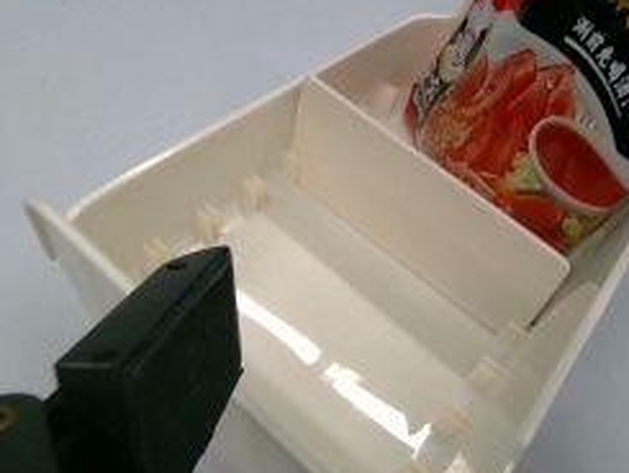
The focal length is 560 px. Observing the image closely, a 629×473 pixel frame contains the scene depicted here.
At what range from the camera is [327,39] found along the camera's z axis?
345 mm

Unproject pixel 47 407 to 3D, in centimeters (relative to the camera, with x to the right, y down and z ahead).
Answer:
(-3.0, 1.9, 6.8)

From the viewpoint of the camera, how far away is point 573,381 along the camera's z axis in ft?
0.748

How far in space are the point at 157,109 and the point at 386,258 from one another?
0.136 meters

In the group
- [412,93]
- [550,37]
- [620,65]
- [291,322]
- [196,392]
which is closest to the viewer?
[196,392]

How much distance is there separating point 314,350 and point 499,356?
0.248 ft

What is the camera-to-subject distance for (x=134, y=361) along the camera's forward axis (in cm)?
6.7

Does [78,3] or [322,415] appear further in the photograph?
[78,3]

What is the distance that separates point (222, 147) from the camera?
218 millimetres

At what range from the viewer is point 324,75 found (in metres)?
0.243

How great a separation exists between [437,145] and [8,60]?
21.0 cm

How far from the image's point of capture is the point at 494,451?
0.418ft

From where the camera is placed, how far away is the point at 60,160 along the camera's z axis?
0.260 meters

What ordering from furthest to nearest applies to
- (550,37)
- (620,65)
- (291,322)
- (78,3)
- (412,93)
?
(78,3) → (412,93) → (291,322) → (550,37) → (620,65)

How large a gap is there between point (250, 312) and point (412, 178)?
0.082m

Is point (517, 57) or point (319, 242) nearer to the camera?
point (517, 57)

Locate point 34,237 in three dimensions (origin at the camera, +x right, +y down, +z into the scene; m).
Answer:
(-0.108, 0.000, 0.236)

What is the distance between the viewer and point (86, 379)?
66 millimetres

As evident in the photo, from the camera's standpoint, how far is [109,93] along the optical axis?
0.290 meters

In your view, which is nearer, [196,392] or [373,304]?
[196,392]

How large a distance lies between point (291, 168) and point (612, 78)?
140 millimetres

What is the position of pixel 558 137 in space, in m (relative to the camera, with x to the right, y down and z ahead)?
(0.088, -0.036, 0.190)
